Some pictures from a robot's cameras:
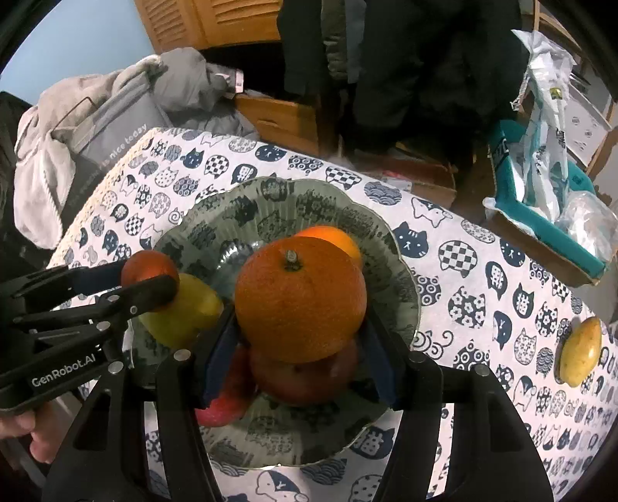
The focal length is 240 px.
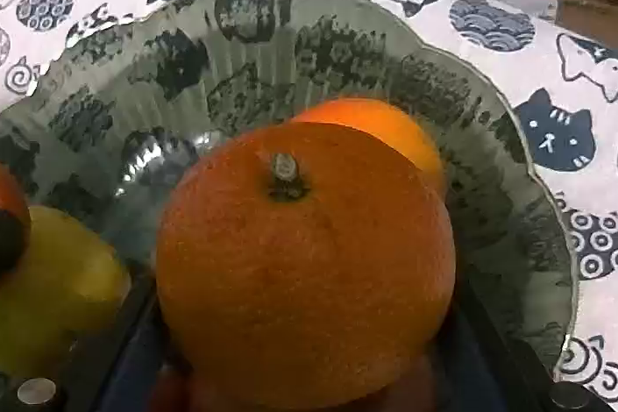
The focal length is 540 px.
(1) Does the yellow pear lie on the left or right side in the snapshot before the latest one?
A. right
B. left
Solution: B
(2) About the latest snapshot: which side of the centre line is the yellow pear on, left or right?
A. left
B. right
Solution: A
